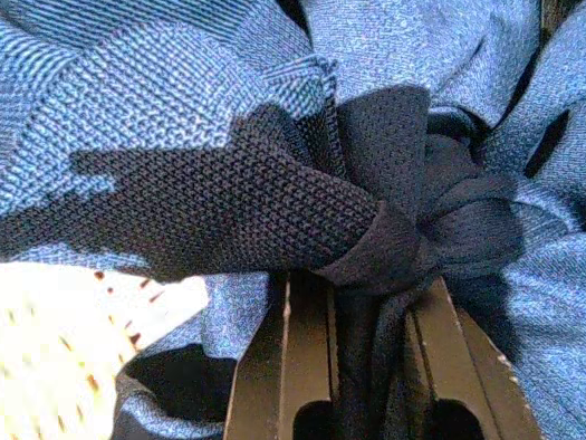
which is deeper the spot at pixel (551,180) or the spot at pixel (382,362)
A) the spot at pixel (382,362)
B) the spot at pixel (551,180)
B

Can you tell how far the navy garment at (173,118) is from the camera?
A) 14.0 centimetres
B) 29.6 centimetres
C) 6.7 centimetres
C

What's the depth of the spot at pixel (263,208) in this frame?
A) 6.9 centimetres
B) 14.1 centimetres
A

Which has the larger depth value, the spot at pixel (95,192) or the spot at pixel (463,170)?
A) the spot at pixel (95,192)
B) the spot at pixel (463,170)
B

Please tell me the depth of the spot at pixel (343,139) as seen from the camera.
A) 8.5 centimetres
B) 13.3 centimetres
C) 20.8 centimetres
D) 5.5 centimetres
A

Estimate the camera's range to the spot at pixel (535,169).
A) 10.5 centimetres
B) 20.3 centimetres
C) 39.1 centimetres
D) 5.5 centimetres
A

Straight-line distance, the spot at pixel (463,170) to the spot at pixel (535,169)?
2.2 centimetres

